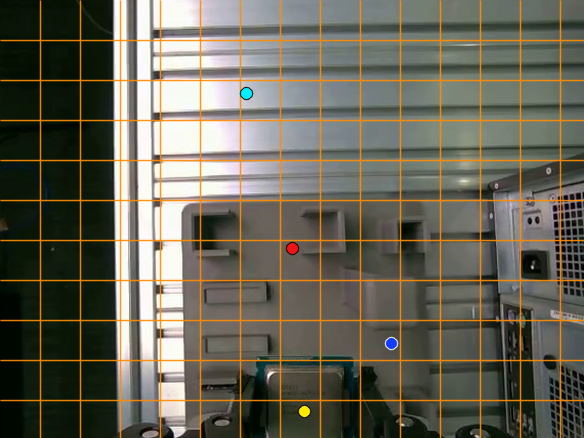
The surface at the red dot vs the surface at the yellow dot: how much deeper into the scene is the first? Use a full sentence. The offset in depth of the surface at the red dot relative to the surface at the yellow dot is 0.218 m.
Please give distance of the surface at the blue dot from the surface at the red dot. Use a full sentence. The surface at the blue dot and the surface at the red dot sit about 0.124 m from each other.
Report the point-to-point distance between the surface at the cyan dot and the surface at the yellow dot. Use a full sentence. The Euclidean distance from the surface at the cyan dot to the surface at the yellow dot measures 0.306 m.
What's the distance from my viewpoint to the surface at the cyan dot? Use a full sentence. Relative to the camera, the surface at the cyan dot sits at a depth of 0.384 m.
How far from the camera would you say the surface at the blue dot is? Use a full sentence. In camera coordinates, the surface at the blue dot has a depth of 0.363 m.
